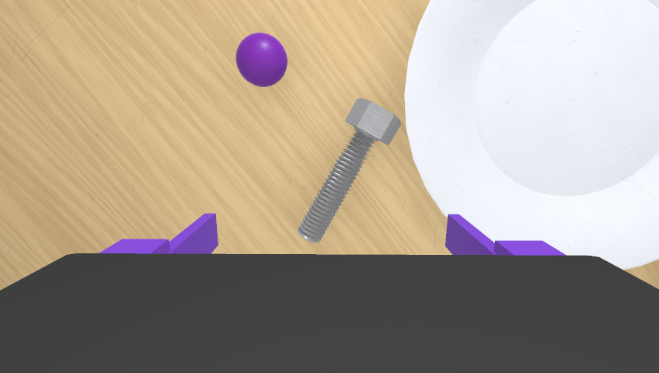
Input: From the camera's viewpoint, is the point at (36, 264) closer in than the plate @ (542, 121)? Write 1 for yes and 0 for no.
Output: 0
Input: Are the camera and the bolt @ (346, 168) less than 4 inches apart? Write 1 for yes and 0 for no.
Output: 0
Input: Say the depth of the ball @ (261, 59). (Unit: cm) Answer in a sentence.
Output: From the lens, the ball @ (261, 59) is about 20.5 centimetres away.
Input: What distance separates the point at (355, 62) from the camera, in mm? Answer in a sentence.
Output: The point at (355, 62) is at a depth of 235 millimetres.
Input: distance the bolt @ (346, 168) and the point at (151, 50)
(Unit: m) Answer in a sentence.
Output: The straight-line distance between the bolt @ (346, 168) and the point at (151, 50) is 0.172 metres.
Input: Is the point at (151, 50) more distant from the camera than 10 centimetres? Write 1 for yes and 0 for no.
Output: 1
